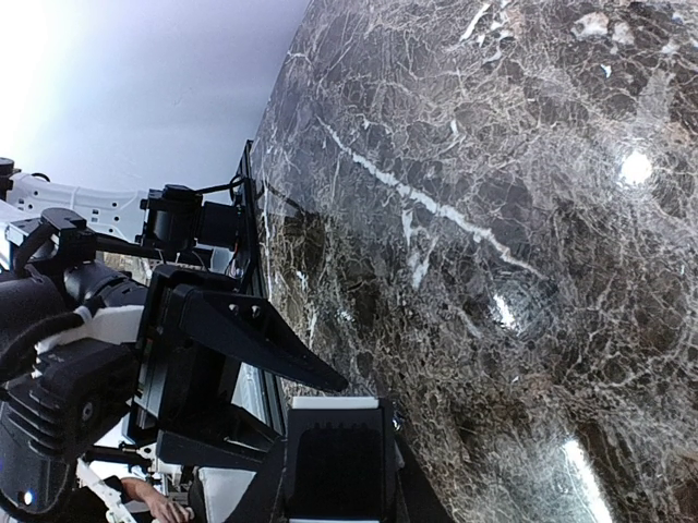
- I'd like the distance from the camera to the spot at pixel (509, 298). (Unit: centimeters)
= 12.8
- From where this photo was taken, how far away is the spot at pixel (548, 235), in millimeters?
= 116
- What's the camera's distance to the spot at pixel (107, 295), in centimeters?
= 18.7
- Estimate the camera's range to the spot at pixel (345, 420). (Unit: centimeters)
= 7.2
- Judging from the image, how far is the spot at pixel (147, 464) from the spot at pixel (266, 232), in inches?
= 32.0
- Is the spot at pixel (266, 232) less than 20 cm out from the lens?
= No
